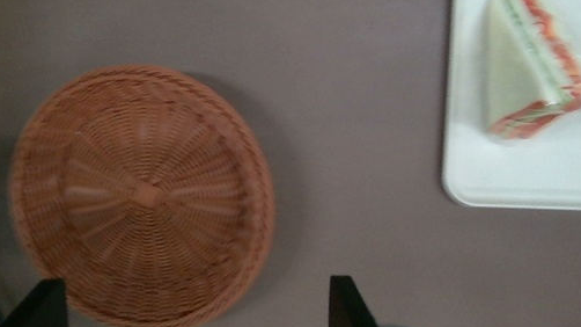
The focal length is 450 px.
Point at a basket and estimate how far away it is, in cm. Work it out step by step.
Pixel: (142, 197)
Edge pixels: (61, 88), (226, 308)
Apparent size = √((226 - 61)² + (308 - 88)²) = 275 px
True size ≈ 28.9 cm
Distance from the camera = focal length × true size / apparent size = 450 × 28.9 / 275 = 47.3 cm
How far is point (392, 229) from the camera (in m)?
0.50
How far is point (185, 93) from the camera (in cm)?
45.3
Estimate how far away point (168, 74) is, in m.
0.45
